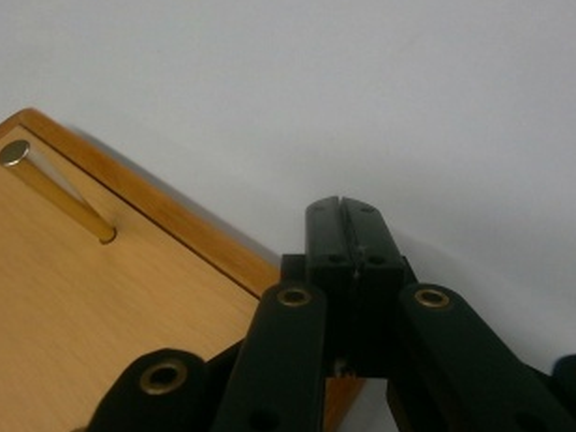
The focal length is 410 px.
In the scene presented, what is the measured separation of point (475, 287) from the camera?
118 mm

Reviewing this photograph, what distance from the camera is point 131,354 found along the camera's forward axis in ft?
0.338

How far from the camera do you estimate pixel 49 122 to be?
0.163 metres

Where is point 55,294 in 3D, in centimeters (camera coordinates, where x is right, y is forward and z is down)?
(-6.8, 12.1, 2.3)

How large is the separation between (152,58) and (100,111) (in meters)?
0.039

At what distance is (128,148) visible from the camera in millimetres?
178

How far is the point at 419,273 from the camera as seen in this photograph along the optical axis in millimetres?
124

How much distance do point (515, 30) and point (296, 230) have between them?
129 millimetres

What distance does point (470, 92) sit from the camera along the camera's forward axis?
157mm

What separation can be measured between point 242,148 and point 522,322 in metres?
0.115

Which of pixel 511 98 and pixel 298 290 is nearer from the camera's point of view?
pixel 298 290

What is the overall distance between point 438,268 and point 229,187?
0.263 feet

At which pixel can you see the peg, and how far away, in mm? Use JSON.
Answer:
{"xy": [57, 191], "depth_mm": 108}

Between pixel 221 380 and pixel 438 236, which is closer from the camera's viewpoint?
pixel 221 380

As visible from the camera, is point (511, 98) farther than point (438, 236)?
Yes

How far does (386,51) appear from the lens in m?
0.178

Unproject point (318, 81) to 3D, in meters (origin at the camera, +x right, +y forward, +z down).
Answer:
(0.014, 0.176, -0.059)

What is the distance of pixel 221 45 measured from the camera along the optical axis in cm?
20.3
